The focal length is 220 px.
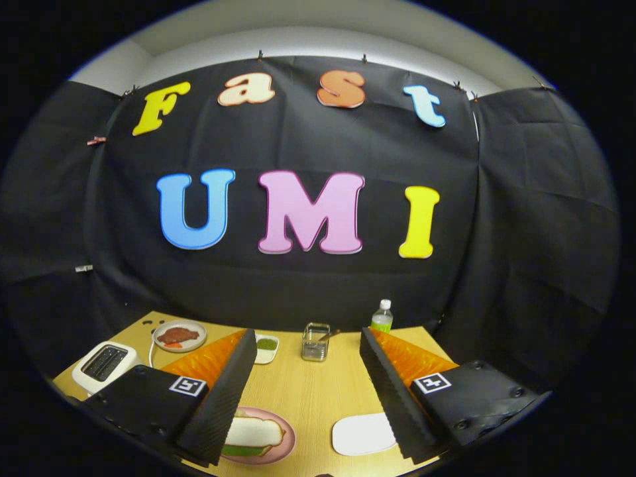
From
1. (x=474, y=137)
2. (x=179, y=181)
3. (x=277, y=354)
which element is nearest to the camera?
(x=277, y=354)

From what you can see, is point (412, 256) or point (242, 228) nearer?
point (242, 228)

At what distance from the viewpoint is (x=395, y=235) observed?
0.762 metres

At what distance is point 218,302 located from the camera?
72.6cm

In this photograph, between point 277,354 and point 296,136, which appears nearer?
point 277,354

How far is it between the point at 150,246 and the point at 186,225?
0.219 metres

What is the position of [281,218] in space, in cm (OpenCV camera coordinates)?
(-12.0, -7.5, 71.4)

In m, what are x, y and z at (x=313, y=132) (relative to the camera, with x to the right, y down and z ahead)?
(-0.012, -0.444, 0.702)

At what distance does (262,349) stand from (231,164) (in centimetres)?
71.0

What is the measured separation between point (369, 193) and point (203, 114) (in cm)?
76.6

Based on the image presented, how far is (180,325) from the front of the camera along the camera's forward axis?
0.622 metres

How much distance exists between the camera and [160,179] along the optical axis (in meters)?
0.664

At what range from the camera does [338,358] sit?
1.812 ft

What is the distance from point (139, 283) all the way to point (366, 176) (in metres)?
1.074

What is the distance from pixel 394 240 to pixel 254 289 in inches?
21.50

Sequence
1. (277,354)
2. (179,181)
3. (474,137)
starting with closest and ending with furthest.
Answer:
(277,354) < (179,181) < (474,137)

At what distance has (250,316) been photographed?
2.420 ft

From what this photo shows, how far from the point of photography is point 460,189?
779 mm

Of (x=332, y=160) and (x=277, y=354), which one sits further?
(x=332, y=160)

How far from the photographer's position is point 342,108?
2.324 ft

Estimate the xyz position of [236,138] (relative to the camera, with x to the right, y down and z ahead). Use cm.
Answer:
(-29.6, -42.5, 68.1)

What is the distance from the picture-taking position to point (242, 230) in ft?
2.324

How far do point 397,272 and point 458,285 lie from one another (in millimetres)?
375
